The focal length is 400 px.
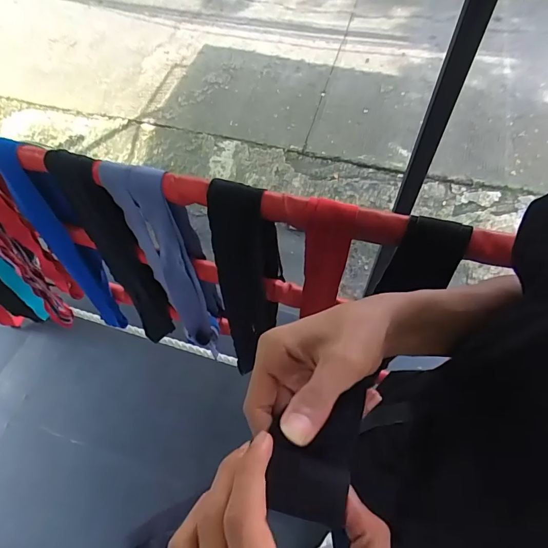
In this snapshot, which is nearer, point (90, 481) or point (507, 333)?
point (507, 333)

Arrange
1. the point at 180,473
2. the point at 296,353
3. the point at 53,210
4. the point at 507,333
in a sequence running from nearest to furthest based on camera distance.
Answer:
the point at 296,353 < the point at 507,333 < the point at 53,210 < the point at 180,473

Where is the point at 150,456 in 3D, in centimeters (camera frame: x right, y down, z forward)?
(-40.0, 58.9, 129.1)

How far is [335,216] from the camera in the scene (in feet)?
1.661

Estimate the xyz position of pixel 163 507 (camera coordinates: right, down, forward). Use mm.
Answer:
(-344, 729, 1249)

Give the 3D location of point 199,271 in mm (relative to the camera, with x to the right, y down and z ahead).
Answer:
(-143, -4, 763)

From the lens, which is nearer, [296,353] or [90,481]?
[296,353]

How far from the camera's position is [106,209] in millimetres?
692

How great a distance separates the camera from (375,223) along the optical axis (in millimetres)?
492

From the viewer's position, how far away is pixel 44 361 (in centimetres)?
151.0

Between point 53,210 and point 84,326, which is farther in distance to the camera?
point 84,326

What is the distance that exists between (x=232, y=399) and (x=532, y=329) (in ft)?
3.791

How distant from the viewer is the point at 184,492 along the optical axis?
1.265m

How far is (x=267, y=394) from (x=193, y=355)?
3.922ft

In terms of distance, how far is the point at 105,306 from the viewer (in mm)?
1023

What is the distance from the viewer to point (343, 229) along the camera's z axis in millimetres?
517

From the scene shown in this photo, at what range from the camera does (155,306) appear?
98.5 cm

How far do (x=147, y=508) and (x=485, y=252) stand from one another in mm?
1265

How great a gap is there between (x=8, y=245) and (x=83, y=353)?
0.611m

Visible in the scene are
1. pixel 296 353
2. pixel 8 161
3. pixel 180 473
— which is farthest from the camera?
pixel 180 473

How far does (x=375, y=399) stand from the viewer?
0.842 feet

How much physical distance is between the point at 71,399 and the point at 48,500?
316 millimetres

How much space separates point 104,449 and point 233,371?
49.4 cm
